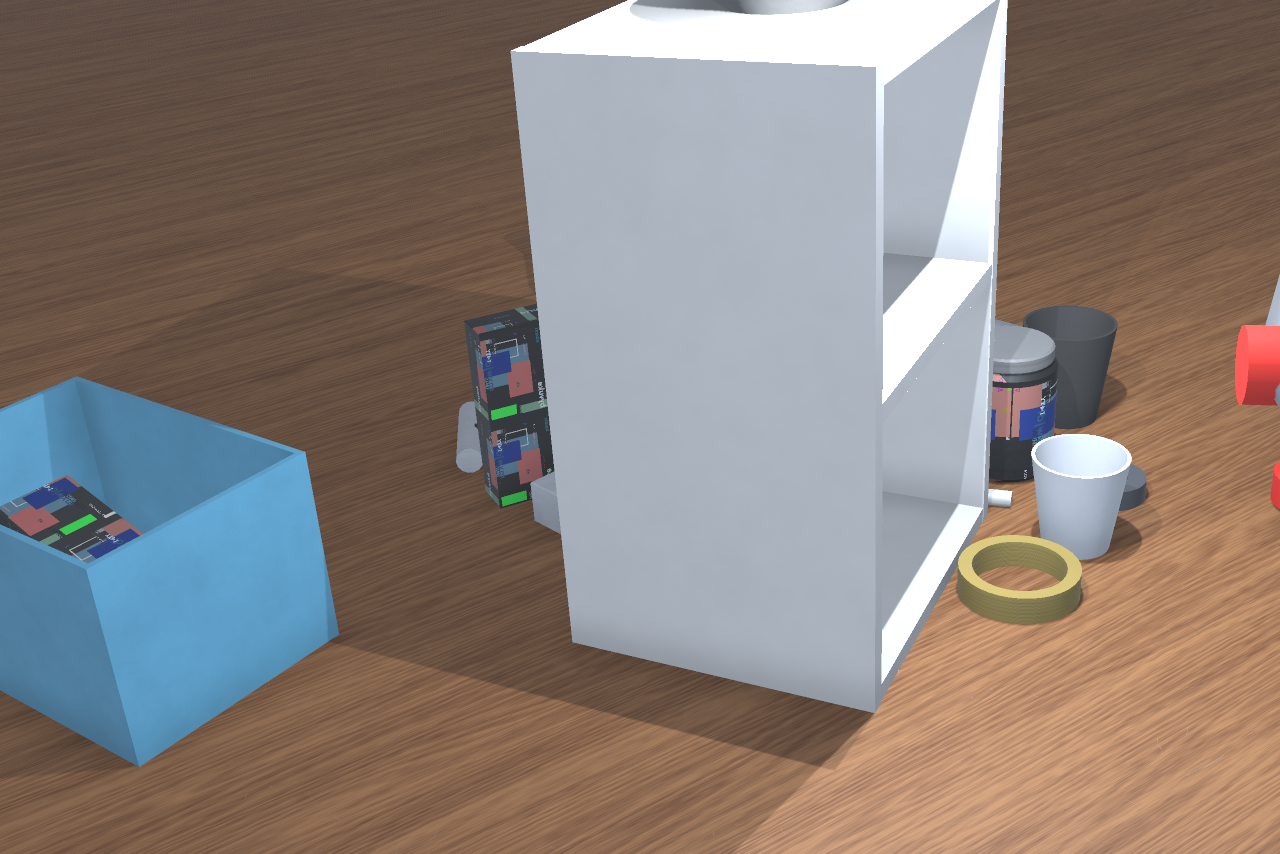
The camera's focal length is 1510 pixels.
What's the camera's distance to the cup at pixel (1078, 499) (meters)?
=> 1.24m
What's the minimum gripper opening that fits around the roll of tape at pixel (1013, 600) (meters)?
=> 0.10m
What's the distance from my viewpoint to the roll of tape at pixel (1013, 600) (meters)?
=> 1.19m
